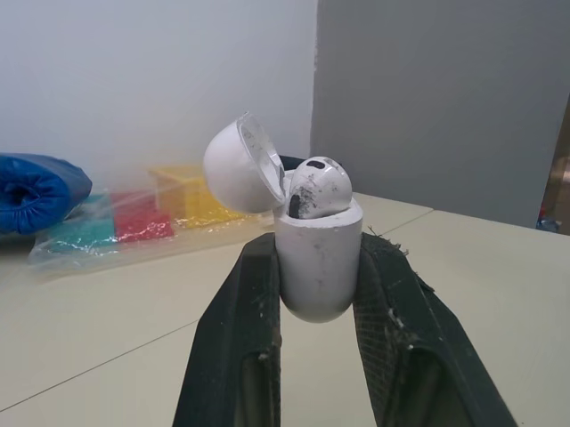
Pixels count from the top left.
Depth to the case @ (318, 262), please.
7 cm
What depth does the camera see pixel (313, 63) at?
93 cm
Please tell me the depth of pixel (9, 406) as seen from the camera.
19 cm
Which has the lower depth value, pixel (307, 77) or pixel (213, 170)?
pixel (213, 170)
